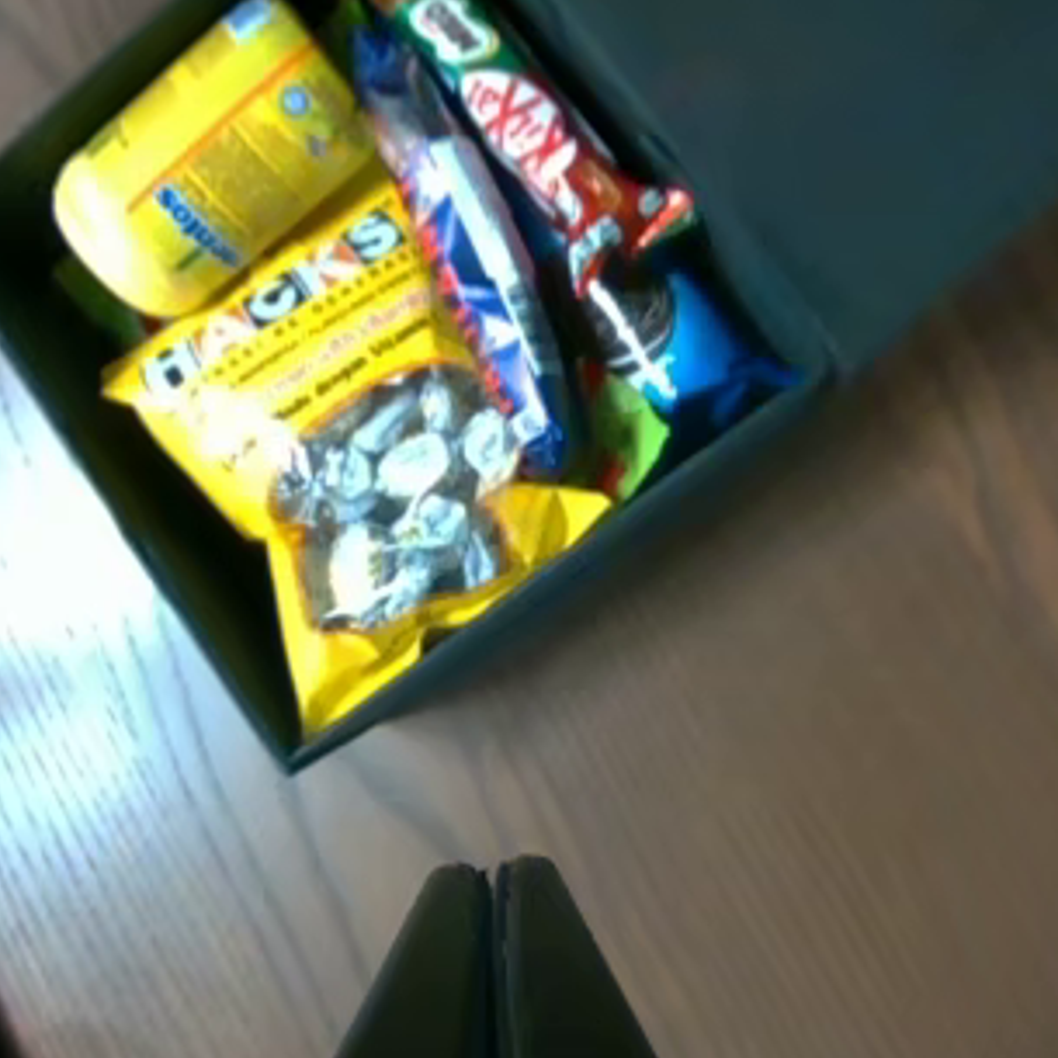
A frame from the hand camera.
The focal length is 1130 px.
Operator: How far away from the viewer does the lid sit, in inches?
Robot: about 10.4 inches
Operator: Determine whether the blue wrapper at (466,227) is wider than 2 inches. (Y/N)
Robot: N
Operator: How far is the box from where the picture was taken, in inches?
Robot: about 10.6 inches
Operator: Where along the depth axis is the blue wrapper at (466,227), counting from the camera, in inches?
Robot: about 12.0 inches
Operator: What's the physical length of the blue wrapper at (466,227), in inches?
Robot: about 5.2 inches
